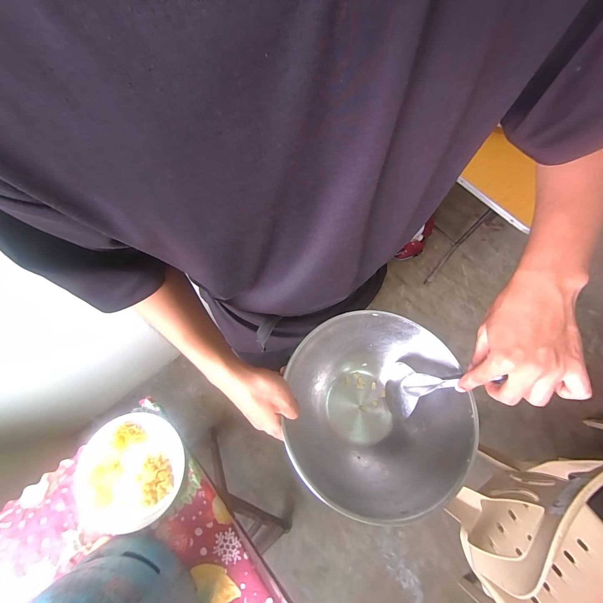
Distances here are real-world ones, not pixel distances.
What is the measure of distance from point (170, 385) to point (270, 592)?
90.9 cm

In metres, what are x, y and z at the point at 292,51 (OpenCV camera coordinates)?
(-0.004, -0.116, 0.131)

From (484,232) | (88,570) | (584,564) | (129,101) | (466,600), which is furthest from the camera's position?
(484,232)

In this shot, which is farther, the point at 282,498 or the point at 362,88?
the point at 282,498

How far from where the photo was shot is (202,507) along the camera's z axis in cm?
56.0

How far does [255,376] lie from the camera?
31.1cm

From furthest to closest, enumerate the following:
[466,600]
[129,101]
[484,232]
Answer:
[484,232] → [466,600] → [129,101]

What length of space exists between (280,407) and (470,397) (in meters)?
0.246

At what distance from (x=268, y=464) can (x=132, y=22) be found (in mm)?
1306

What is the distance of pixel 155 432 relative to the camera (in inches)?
23.26

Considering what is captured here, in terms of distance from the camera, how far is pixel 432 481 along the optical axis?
34.4 cm

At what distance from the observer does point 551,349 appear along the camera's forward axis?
0.262 meters

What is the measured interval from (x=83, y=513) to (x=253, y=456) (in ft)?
2.218

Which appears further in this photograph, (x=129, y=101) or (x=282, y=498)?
(x=282, y=498)

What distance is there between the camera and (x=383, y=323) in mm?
416

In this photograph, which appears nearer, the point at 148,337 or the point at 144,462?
the point at 144,462

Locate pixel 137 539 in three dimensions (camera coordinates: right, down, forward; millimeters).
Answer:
(-309, 448, 528)

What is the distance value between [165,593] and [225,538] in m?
0.111

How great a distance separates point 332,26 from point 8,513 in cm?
92.8

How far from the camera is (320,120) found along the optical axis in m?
0.161

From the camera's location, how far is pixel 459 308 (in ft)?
4.576

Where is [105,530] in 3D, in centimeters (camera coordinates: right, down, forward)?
(-38.5, 45.1, 55.4)

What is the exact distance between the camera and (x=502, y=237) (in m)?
1.527
